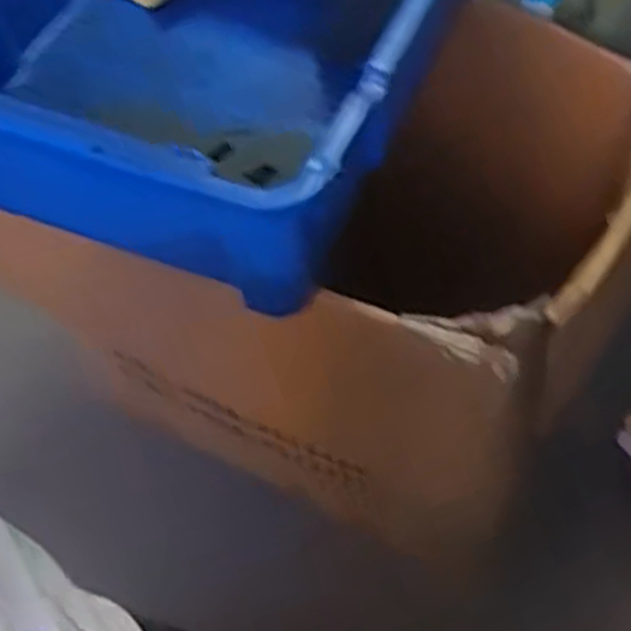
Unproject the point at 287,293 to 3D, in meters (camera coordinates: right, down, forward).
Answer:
(-0.020, -0.018, 0.806)

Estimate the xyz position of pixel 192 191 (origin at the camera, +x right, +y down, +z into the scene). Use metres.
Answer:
(-0.085, -0.089, 0.694)

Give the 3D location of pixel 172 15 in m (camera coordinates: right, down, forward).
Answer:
(-0.151, -0.329, 1.067)

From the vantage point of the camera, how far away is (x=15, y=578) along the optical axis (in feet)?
1.036

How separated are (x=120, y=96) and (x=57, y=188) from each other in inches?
11.58

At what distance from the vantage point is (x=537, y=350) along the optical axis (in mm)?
871

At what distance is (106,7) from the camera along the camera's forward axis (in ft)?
3.512

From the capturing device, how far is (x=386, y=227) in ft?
4.574

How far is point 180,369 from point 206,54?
1.224ft

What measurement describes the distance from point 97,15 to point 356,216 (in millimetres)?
491

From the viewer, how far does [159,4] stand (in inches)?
42.84

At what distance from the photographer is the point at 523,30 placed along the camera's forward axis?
1152 millimetres

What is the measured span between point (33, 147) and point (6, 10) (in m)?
0.335

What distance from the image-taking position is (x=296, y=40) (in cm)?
102.5

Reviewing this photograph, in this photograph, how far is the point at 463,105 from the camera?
125.2 cm

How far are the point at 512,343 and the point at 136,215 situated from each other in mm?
339

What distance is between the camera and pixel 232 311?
1.108 metres
